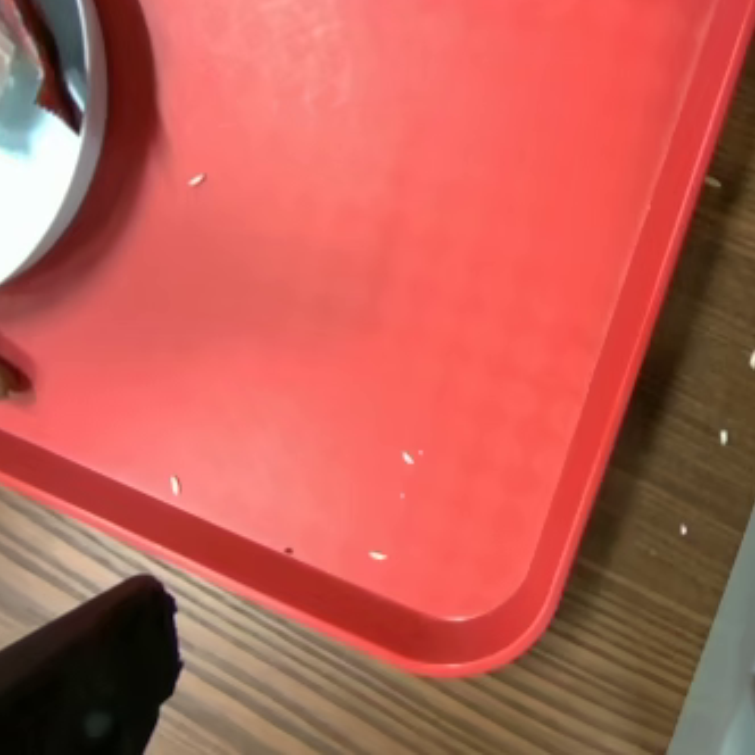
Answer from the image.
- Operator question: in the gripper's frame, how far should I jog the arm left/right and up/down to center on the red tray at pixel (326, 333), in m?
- left by 0.060 m and down by 0.040 m
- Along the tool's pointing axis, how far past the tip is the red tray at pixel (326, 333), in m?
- 0.182 m
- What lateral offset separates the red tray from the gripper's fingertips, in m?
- left by 0.060 m
